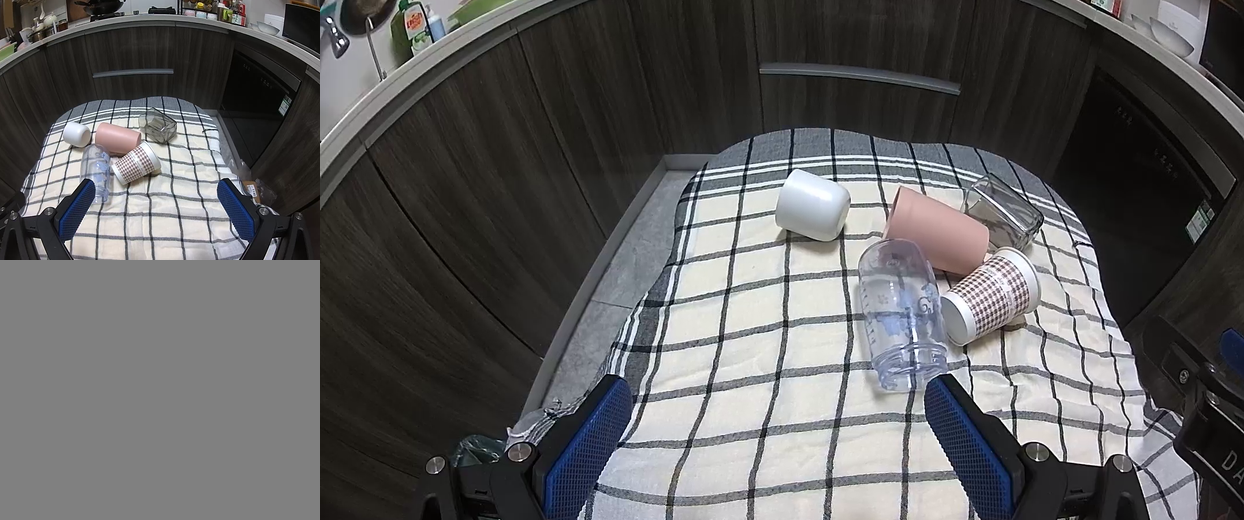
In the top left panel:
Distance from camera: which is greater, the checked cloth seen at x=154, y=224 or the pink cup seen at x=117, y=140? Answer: The pink cup
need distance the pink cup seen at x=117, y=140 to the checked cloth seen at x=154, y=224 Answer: 20.6 cm
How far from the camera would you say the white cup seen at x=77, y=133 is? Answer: 35.2 cm
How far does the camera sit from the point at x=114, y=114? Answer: 50.2 cm
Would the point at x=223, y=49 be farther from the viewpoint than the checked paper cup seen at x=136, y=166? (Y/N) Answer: Y
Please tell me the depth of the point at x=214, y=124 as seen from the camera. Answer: 46.5 cm
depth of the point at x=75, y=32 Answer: 69.5 cm
